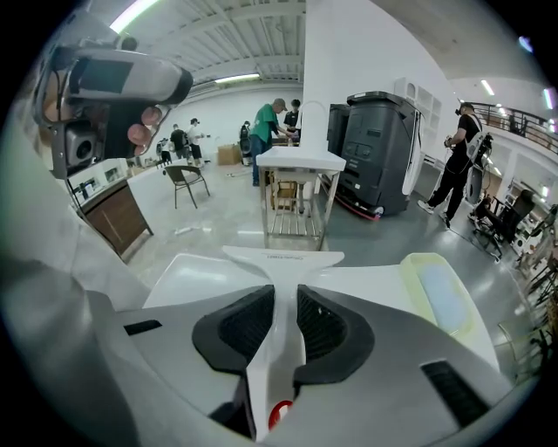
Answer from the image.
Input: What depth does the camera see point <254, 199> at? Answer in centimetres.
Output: 192.8 cm
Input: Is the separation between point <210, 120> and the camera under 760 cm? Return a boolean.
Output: true
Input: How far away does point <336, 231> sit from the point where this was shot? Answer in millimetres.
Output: 923 mm
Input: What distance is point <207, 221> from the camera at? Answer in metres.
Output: 1.475 m
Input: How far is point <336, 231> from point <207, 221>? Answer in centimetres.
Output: 143.3 cm
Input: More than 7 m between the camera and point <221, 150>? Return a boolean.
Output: false
